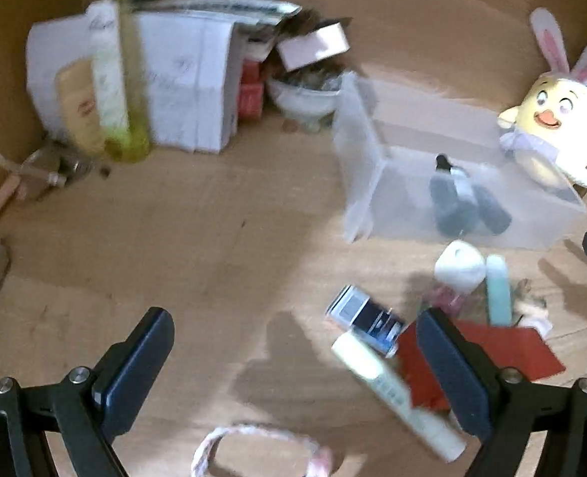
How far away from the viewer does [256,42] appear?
0.254 metres

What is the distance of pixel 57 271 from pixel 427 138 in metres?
0.400

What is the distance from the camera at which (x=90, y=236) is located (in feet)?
0.676

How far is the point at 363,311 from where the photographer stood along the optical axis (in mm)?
192

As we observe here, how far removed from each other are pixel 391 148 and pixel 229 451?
340 mm

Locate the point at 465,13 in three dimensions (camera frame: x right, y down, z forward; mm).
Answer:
(236, -305, 288)

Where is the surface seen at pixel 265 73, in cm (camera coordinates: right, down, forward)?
(-3.1, -17.8, 29.9)

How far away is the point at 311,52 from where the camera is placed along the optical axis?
287 millimetres

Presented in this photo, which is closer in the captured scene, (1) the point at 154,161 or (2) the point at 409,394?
(2) the point at 409,394

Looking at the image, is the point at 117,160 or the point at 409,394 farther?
the point at 117,160

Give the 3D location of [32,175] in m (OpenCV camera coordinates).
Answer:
(-0.249, -0.056, 0.210)

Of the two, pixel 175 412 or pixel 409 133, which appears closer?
pixel 175 412

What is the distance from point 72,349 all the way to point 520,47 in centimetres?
63.0

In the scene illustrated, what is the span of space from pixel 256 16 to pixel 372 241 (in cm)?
21.6

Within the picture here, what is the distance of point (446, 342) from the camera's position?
0.280 feet

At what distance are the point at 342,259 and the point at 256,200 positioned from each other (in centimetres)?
8.7

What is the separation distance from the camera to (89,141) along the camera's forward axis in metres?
0.243

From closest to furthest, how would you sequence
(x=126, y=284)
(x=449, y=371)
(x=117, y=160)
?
(x=449, y=371), (x=126, y=284), (x=117, y=160)

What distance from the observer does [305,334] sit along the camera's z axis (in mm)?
185

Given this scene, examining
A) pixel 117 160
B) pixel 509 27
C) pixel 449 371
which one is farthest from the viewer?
pixel 509 27

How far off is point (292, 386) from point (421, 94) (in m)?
0.307

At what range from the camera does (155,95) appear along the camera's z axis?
0.245 metres

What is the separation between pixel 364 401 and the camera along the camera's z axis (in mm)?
160
